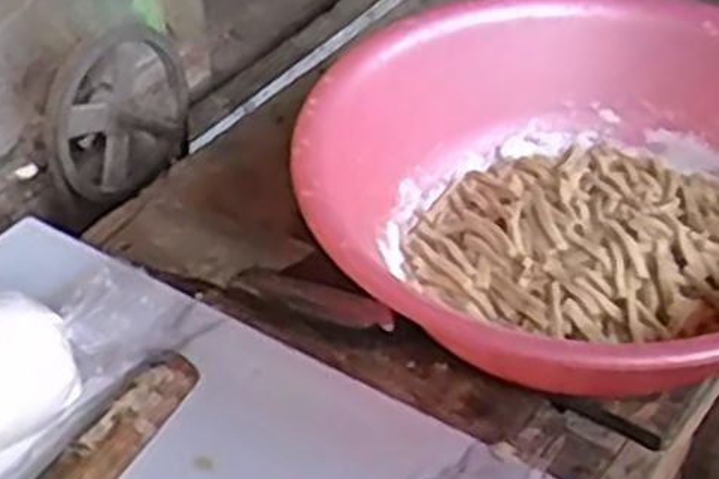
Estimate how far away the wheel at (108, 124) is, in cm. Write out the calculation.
Opposite edges: (119, 22), (119, 202)
Real span ≈ 19.8 cm
Span in the image = 202 - 22 = 180 px
Focal length ≈ 1060 px
Depth = focal length × real span / span in the image = 1060 × 19.8 / 180 = 116.6 cm
